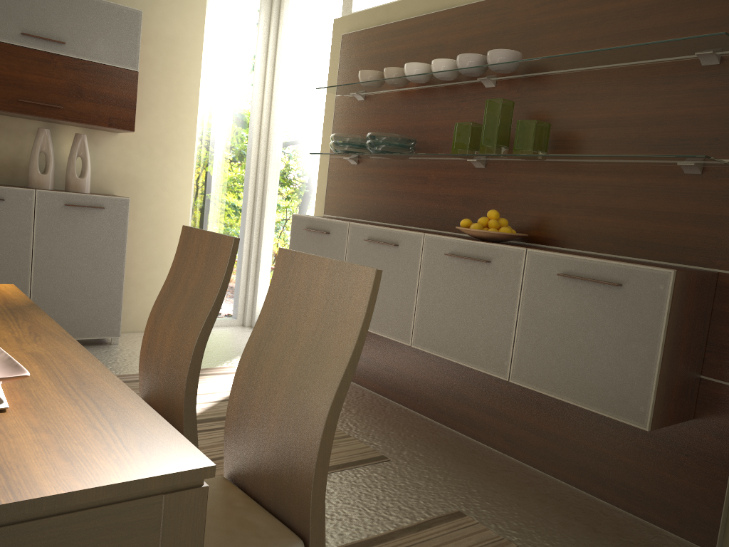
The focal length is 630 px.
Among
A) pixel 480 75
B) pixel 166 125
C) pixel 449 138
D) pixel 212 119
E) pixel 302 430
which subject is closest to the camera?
pixel 302 430

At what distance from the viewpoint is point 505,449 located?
3.11 metres

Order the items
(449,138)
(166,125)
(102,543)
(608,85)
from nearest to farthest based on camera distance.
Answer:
(102,543)
(608,85)
(449,138)
(166,125)

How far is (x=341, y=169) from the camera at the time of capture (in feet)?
13.8

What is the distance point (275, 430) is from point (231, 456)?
206 millimetres

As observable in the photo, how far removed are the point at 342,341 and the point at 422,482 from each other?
1626mm

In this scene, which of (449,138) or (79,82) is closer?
(449,138)

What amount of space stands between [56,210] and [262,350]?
10.3 feet

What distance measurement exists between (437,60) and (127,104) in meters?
2.15

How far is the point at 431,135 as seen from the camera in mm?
3555

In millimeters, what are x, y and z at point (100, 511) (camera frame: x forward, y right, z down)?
(731, -305, 275)

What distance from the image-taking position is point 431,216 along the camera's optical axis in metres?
3.54

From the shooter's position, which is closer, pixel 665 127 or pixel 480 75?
pixel 665 127

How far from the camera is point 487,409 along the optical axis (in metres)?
3.20

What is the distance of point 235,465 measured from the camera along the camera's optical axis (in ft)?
4.80

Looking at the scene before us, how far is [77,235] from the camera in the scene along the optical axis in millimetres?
4099

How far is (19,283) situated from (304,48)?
265cm

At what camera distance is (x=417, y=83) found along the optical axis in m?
3.48

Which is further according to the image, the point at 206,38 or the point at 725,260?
the point at 206,38

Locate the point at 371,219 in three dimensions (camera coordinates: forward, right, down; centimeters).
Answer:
(396, 4, -34)

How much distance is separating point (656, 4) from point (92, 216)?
11.3 ft

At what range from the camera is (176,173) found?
4787 millimetres

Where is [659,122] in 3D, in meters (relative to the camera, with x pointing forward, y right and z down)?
(2.53, 1.18, -0.61)
